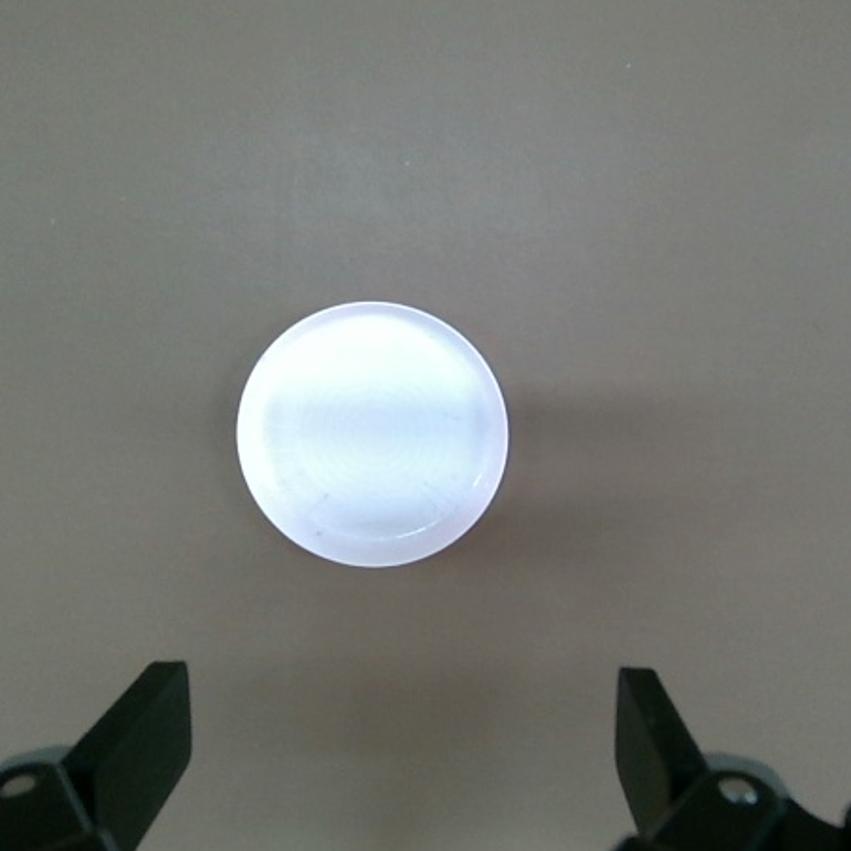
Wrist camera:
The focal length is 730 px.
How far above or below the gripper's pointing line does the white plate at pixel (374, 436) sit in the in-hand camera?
In the wrist camera image, the vertical offset of the white plate from the gripper's pointing line is 6 millimetres up.
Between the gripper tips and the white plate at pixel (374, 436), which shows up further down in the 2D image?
The gripper tips are further down in the 2D image.
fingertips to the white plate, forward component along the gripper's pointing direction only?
Measured along the approach axis, the fingertips are short of the white plate by 351 millimetres.
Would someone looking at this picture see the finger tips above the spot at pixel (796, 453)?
No.
